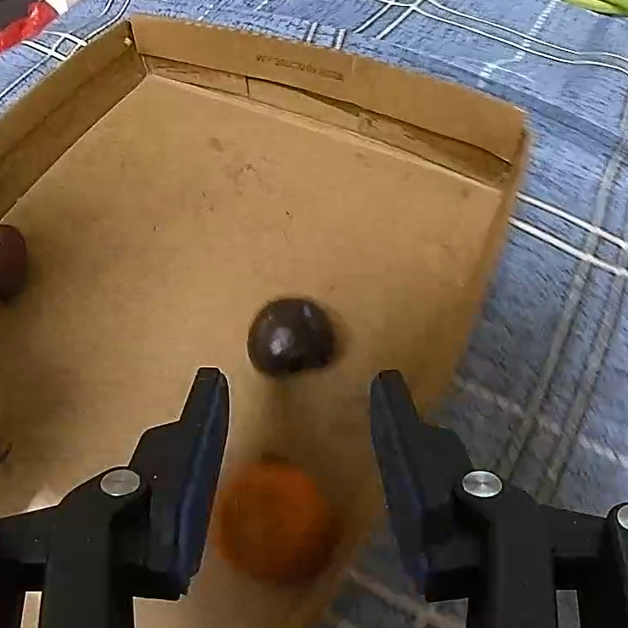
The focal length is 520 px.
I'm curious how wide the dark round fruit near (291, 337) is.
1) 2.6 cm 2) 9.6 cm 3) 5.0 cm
1
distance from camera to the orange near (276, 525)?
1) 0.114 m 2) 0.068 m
1
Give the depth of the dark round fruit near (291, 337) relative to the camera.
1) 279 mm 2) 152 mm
2
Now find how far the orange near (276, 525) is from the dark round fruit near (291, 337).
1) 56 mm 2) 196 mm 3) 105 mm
1
